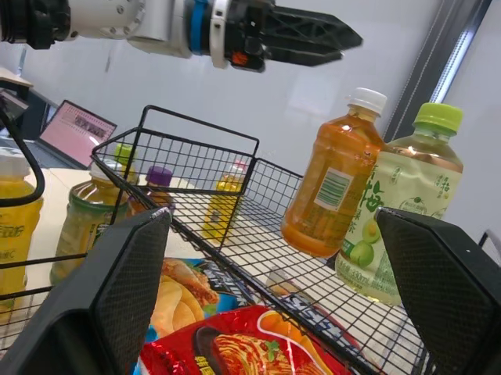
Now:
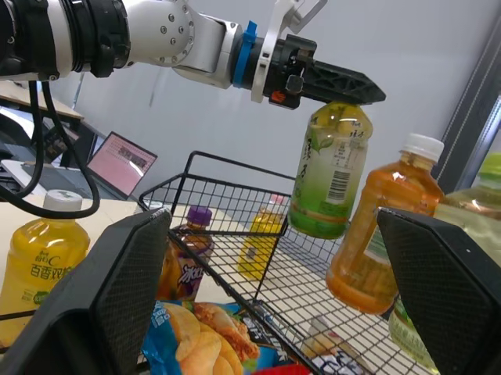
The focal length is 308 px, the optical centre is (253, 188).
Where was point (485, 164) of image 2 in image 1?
[420, 113]
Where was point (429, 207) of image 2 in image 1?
[372, 156]
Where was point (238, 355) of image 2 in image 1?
[198, 301]
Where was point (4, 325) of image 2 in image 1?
out of view
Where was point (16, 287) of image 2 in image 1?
out of view
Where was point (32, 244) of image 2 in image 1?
out of view
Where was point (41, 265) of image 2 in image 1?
out of view
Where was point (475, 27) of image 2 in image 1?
out of view
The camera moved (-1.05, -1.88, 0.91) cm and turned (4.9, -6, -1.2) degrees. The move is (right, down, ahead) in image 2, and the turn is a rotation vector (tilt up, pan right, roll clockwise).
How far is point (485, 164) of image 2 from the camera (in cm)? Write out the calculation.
Same point in image 1: (420, 113)
Lens distortion: small
Corrected for the turn = (420, 113) rotated by (-4.9, 6, 1.2) degrees = (462, 140)
Parallax in y = 140 - 164 = -24 px
Pixels from centre = 140 - 188 = -48 px
Depth = (focal length * move down - pixels from centre * move ahead) / parallax = (308 * (-1.88) - (-48) * 0.91) / (-24) = (-579.04 - (-43.68)) / (-24) = -535.36 / (-24) = 22.3 cm
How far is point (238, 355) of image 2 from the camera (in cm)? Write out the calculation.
Same point in image 1: (198, 301)
Lens distortion: small
Corrected for the turn = (198, 301) rotated by (-4.9, 6, 1.2) degrees = (227, 329)
Parallax in y = 329 - 355 = -26 px
Pixels from centre = 329 - 188 = 141 px
Depth = (focal length * move down - pixels from centre * move ahead) / parallax = (308 * (-1.88) - 141 * 0.91) / (-26) = (-579.04 - 128.31) / (-26) = -707.35 / (-26) = 27.2 cm
